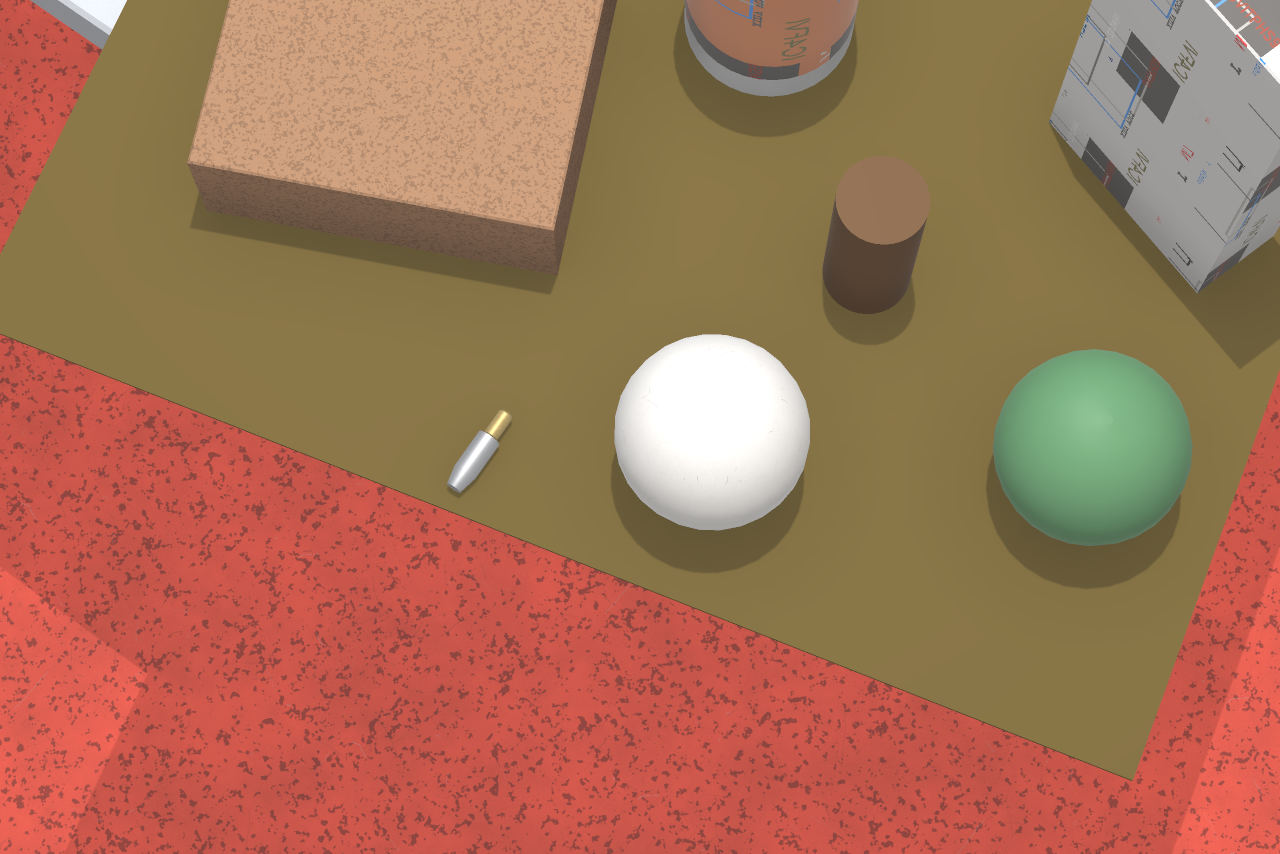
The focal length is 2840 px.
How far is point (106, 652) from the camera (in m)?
1.79
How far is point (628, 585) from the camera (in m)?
1.80
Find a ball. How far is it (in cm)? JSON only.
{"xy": [1092, 447], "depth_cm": 93.2}
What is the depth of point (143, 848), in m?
1.75
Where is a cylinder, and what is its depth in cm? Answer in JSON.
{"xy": [875, 234], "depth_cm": 94.7}
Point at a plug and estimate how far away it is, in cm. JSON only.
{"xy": [478, 452], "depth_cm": 99.0}
